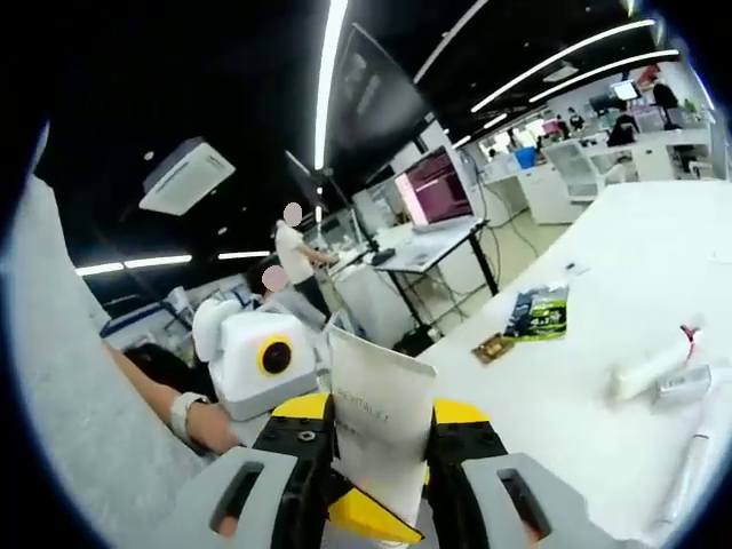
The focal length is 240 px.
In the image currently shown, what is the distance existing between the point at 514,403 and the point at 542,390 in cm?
4.1

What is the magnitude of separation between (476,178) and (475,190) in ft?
0.720

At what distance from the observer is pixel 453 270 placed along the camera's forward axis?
6.409 ft

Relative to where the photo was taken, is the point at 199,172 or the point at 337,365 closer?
the point at 337,365

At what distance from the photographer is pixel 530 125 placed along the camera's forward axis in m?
3.562

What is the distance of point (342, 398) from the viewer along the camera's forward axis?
9.9 cm

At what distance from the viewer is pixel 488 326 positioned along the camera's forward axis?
0.424m

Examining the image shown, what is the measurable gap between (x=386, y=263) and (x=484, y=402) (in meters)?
0.577

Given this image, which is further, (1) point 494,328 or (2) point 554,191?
(2) point 554,191

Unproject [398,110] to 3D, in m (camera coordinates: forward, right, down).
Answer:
(0.483, 0.043, -0.437)

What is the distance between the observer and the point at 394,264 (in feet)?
2.382

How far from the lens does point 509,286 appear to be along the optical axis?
497mm

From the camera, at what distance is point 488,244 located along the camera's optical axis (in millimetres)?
2923

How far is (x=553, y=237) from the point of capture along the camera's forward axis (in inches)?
79.55

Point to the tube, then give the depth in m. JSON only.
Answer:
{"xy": [383, 440], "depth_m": 0.087}

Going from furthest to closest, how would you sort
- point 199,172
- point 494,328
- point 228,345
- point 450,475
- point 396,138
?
point 199,172 > point 396,138 > point 494,328 > point 228,345 > point 450,475

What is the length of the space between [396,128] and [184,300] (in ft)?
15.542

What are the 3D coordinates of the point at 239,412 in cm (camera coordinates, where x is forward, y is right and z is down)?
(11.9, -9.0, 8.0)
